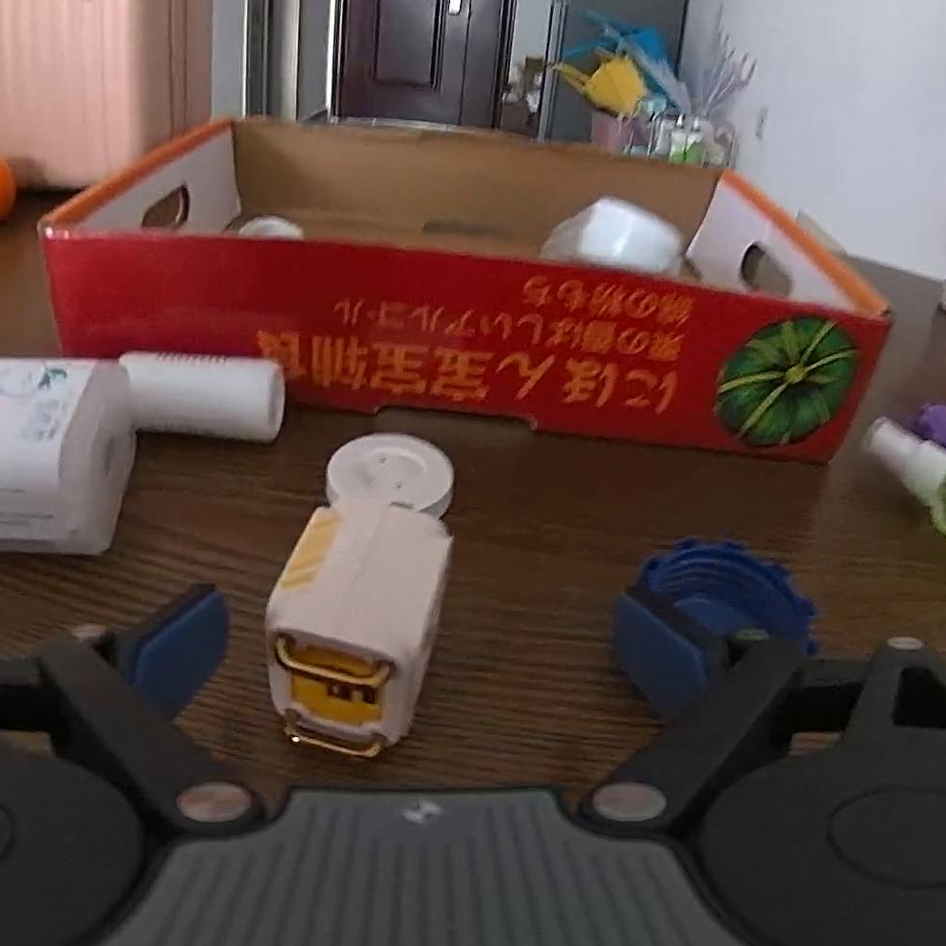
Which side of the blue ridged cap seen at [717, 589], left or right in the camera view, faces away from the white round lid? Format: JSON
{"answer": "right"}

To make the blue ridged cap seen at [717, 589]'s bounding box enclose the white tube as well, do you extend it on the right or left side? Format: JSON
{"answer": "left"}

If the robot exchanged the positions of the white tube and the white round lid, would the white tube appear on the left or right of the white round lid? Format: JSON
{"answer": "right"}

